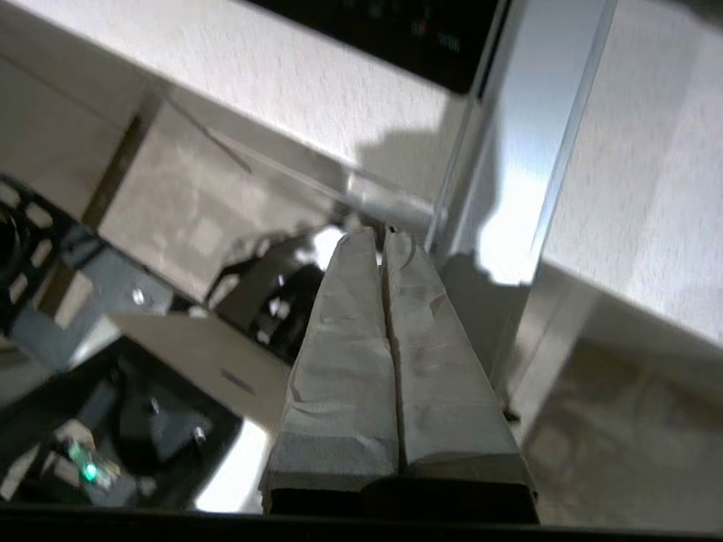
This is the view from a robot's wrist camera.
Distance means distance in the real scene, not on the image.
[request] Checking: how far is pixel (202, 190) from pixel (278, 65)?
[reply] 93.7 cm
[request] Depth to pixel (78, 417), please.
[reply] 25.4 cm
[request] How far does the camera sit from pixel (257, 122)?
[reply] 44.4 cm
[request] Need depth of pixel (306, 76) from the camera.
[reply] 44.2 cm
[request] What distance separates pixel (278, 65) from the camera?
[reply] 44.4 cm
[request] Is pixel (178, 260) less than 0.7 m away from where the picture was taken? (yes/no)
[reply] no
